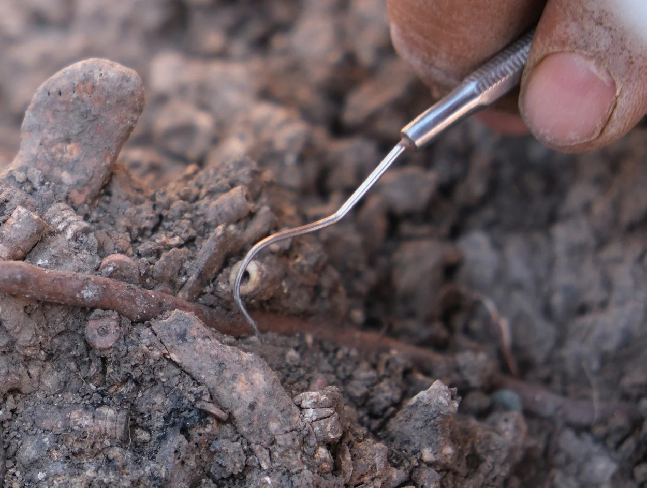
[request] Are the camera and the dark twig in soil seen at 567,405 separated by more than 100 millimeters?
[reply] Yes.
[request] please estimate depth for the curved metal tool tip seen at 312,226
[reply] Roughly 12.4 centimeters.
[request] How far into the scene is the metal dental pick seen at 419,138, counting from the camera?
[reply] Roughly 12.3 centimeters.
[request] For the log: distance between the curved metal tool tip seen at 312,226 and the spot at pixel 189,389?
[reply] Roughly 2.8 centimeters.
